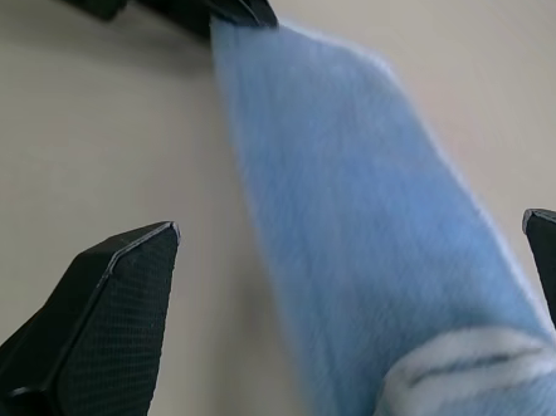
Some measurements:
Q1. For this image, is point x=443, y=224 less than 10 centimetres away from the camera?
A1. nope

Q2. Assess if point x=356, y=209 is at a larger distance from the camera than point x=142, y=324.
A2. yep

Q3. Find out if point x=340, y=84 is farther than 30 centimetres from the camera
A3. nope

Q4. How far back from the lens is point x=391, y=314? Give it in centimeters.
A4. 17.1

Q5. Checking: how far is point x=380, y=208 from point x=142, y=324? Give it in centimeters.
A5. 14.5

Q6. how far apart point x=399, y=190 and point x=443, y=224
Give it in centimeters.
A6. 2.4

